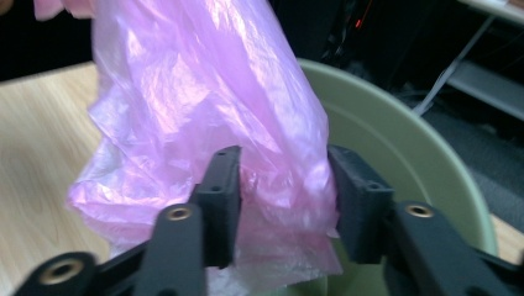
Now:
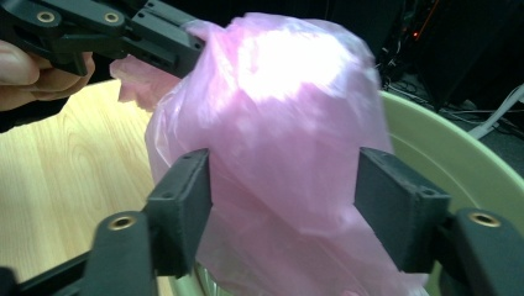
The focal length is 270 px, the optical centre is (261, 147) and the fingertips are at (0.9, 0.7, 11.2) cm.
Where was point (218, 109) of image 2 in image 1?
[137, 55]
